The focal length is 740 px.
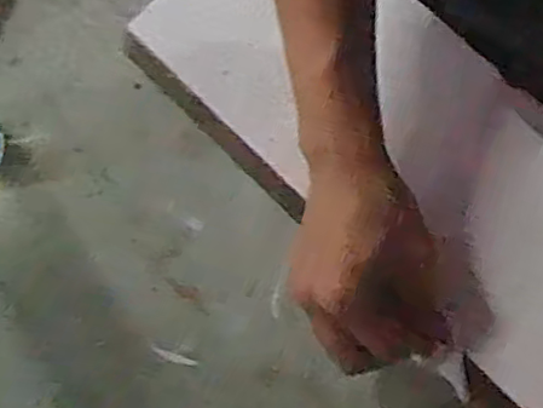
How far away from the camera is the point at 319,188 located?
416 mm

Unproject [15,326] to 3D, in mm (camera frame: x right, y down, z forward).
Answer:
(-163, 79, 532)

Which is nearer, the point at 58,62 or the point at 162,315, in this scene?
the point at 162,315

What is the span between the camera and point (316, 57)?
0.400 m

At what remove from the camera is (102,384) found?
1.671ft

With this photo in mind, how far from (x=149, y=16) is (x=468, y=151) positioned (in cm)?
24.0

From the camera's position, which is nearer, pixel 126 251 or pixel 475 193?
pixel 475 193

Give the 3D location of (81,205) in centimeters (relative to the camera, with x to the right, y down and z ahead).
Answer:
(-12.6, 0.0, 54.6)

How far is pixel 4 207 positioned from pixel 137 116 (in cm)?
10.7

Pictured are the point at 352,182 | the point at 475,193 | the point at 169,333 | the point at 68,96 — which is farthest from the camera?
the point at 68,96

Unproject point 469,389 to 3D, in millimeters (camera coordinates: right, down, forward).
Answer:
(120, 112, 437)

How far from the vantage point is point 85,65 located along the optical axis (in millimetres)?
570

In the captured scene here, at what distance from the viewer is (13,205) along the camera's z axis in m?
0.552

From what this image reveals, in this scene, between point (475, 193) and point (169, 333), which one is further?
point (169, 333)

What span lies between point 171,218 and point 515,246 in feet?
0.769

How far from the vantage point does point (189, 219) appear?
0.523 metres

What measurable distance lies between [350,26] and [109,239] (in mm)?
233

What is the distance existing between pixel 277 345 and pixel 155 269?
0.099 meters

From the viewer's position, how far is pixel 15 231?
1.800 ft

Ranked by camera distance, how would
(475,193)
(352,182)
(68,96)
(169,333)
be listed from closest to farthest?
(352,182) → (475,193) → (169,333) → (68,96)

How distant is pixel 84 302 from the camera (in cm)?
52.8

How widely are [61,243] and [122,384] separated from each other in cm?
10.6

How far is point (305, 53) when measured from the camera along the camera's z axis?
40.4 centimetres
